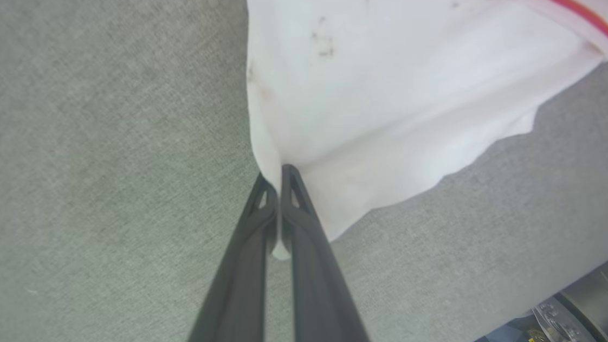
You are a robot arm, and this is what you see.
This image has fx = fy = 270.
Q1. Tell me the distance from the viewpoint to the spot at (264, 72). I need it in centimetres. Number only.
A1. 10.9

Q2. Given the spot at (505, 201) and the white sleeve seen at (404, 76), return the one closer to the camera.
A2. white sleeve seen at (404, 76)

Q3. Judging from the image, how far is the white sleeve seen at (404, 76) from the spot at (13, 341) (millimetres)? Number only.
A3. 280

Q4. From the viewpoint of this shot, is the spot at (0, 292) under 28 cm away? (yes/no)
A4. Yes.

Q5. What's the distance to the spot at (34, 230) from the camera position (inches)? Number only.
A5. 5.0

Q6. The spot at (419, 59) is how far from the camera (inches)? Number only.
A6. 4.3

